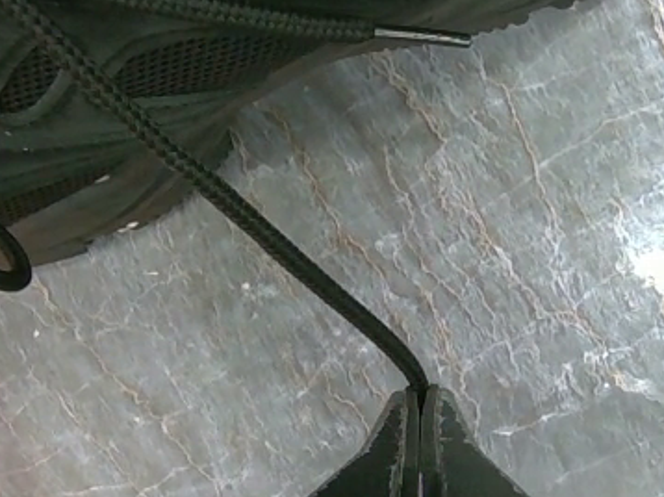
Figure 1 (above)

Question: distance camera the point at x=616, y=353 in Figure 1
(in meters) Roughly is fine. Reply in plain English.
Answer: Seen from the camera, the point at x=616, y=353 in Figure 1 lies at a depth of 0.18 metres.

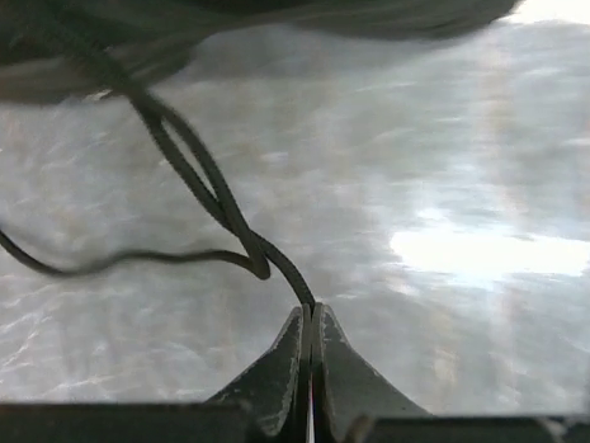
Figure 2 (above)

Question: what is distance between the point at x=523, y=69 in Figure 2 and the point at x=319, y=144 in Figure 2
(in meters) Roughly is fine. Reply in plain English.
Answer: The real-world distance between the point at x=523, y=69 in Figure 2 and the point at x=319, y=144 in Figure 2 is approximately 0.08 metres.

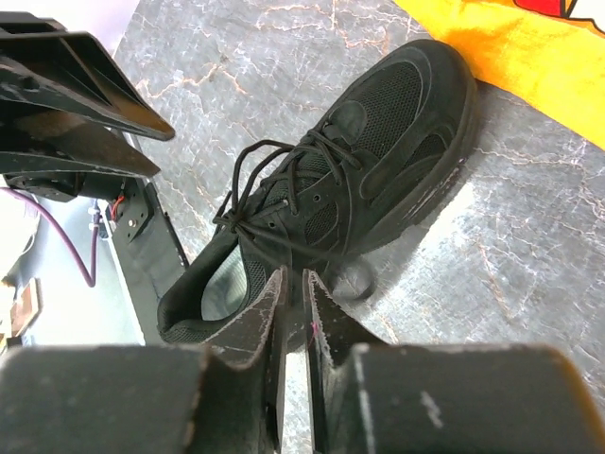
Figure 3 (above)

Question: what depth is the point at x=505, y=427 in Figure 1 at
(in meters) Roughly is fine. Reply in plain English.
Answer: Judging by eye, the point at x=505, y=427 in Figure 1 is 0.19 metres from the camera.

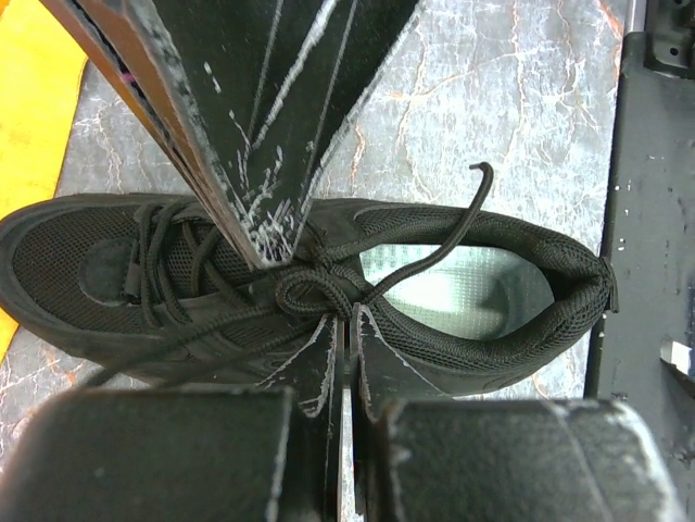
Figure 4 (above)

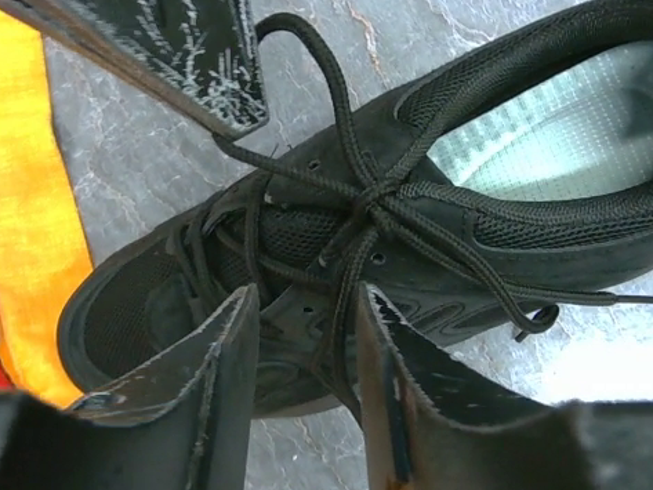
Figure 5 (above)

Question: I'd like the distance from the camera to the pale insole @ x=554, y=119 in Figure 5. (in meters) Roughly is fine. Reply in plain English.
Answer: The pale insole @ x=554, y=119 in Figure 5 sits 0.19 metres from the camera.

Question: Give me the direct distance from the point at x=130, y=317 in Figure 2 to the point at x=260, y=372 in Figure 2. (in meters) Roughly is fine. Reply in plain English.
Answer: From the point at x=130, y=317 in Figure 2 to the point at x=260, y=372 in Figure 2 it is 0.14 metres.

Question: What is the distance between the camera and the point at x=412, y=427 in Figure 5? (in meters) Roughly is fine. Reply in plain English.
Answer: In camera coordinates, the point at x=412, y=427 in Figure 5 has a depth of 0.06 metres.

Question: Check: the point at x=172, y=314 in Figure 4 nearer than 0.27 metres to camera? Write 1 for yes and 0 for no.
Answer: 1

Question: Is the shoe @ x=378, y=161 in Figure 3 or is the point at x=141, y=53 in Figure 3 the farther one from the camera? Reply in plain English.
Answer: Between the shoe @ x=378, y=161 in Figure 3 and the point at x=141, y=53 in Figure 3, the object deeper in the scene is the point at x=141, y=53 in Figure 3.

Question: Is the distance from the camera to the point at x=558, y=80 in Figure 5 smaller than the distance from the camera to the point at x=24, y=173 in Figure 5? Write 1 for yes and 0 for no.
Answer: 1

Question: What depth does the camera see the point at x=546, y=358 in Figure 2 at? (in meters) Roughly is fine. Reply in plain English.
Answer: Along the camera's viewing axis, the point at x=546, y=358 in Figure 2 is 0.20 metres out.

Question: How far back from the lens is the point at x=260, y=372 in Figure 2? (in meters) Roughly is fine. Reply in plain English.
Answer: The point at x=260, y=372 in Figure 2 is at a depth of 0.09 metres.

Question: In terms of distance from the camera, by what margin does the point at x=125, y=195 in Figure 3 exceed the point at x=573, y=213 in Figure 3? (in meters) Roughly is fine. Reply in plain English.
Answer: The point at x=125, y=195 in Figure 3 is farther from the camera than the point at x=573, y=213 in Figure 3 by 0.32 metres.

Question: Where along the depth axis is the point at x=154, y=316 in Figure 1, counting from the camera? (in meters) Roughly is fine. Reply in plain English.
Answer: The point at x=154, y=316 in Figure 1 appears at a camera distance of 0.22 metres.

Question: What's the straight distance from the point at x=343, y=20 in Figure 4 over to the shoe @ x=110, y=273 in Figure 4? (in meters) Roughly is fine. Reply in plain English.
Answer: The distance of the point at x=343, y=20 in Figure 4 from the shoe @ x=110, y=273 in Figure 4 is about 0.14 metres.

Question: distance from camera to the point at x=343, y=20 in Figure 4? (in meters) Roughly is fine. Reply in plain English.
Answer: Along the camera's viewing axis, the point at x=343, y=20 in Figure 4 is 0.09 metres out.

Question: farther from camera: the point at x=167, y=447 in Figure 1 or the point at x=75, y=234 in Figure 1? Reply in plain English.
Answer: Of the point at x=167, y=447 in Figure 1 and the point at x=75, y=234 in Figure 1, the one with the larger depth is the point at x=167, y=447 in Figure 1.

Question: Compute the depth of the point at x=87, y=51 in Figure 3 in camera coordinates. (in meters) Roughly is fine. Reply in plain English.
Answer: The estimated depth of the point at x=87, y=51 in Figure 3 from the camera is 0.23 metres.

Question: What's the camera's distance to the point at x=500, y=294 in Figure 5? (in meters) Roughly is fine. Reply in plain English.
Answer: The point at x=500, y=294 in Figure 5 is at a depth of 0.15 metres.

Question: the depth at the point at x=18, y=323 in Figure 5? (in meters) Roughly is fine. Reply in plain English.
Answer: In camera coordinates, the point at x=18, y=323 in Figure 5 has a depth of 0.25 metres.

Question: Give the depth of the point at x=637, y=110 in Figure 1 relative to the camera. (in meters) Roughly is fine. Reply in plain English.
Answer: The camera is separated from the point at x=637, y=110 in Figure 1 by 0.17 metres.

